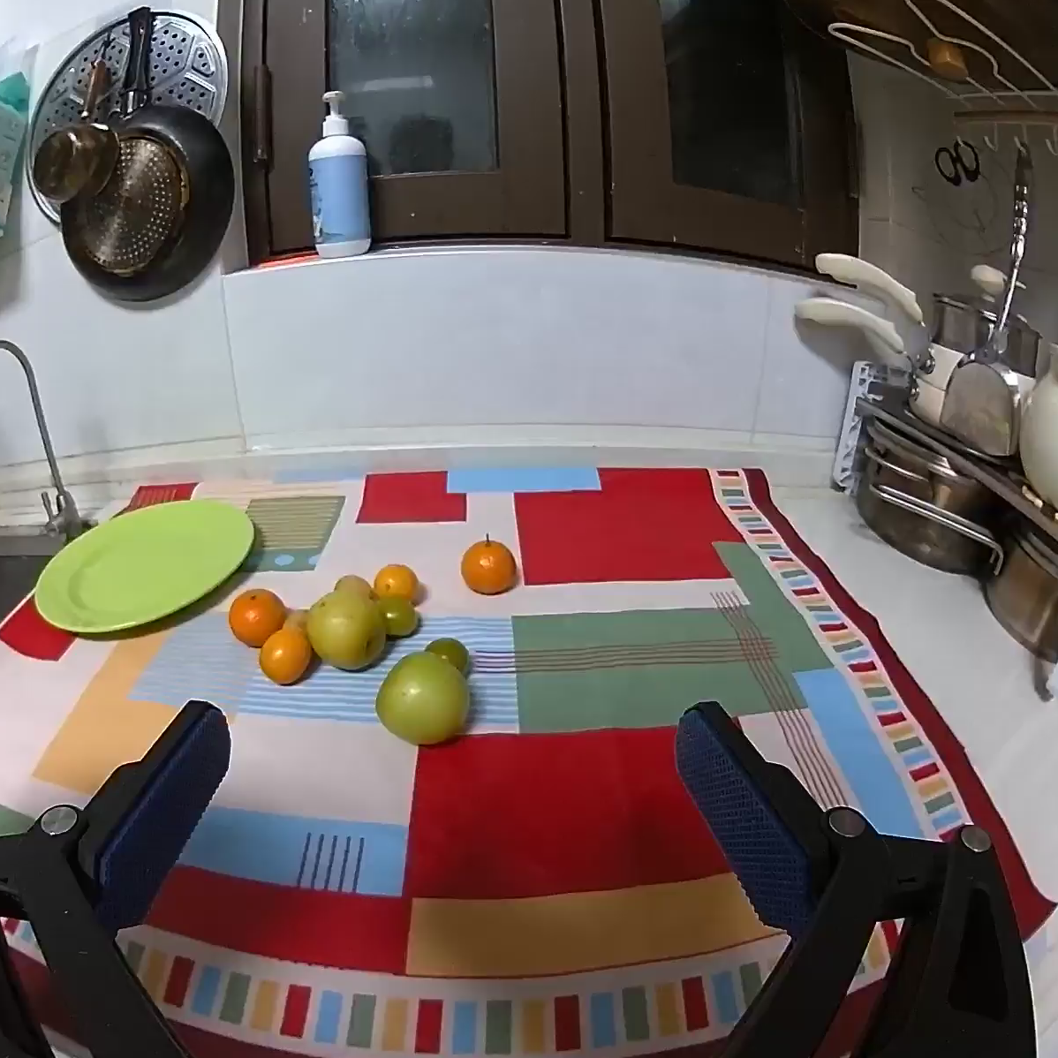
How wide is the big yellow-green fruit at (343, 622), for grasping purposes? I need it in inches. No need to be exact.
about 2 in
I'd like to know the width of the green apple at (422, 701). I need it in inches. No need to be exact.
about 2 in
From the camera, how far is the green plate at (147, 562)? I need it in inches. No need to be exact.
about 18 in
